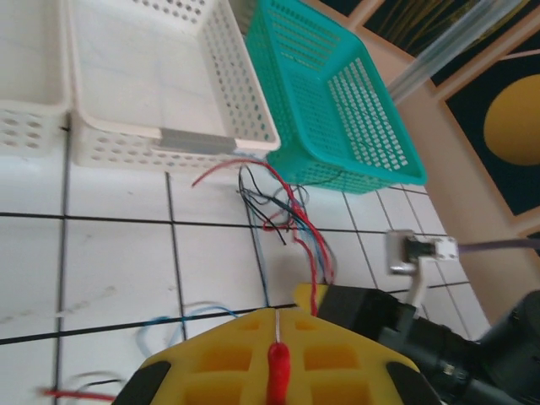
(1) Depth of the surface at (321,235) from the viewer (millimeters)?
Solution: 472 millimeters.
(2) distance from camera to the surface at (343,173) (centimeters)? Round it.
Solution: 45 centimeters.
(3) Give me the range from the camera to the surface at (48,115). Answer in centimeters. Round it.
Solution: 25 centimeters.
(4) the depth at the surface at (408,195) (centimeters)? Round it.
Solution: 69 centimeters.
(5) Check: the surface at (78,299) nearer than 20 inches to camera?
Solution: Yes.
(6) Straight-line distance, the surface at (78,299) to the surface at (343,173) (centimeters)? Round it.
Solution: 34 centimeters.
